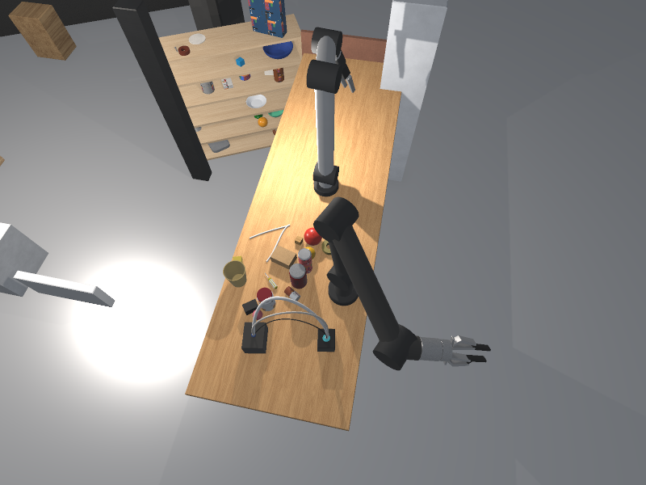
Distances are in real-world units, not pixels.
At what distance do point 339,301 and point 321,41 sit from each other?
38.00 inches

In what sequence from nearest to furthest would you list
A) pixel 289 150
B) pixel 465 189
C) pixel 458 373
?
pixel 289 150 → pixel 458 373 → pixel 465 189

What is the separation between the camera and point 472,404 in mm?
2118

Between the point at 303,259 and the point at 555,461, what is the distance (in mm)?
1667

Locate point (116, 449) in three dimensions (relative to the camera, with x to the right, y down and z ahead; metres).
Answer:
(-1.052, 1.052, 2.031)

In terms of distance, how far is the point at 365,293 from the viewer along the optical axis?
116.8 cm

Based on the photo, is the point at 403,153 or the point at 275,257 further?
the point at 403,153

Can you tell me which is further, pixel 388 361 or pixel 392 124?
pixel 392 124

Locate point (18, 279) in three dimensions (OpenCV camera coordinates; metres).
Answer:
(-1.716, 0.207, 2.248)

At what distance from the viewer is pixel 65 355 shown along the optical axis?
2.263 meters

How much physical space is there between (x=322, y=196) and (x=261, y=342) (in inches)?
28.78

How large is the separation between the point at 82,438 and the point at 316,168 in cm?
183.1

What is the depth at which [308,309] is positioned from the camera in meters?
1.358

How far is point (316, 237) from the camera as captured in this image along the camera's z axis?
1662 mm

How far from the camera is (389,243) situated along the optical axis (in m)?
2.593

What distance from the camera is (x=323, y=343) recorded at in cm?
145.7

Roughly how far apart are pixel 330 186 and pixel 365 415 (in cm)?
121.5

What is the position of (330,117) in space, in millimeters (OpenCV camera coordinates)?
(28, -452, 1442)

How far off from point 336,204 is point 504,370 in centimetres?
163.3

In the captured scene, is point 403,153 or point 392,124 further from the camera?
point 403,153

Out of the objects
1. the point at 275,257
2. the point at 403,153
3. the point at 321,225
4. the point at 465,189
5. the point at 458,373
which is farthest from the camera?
the point at 465,189

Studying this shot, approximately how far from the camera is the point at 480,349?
121.8cm

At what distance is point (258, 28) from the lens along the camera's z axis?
7.578 feet
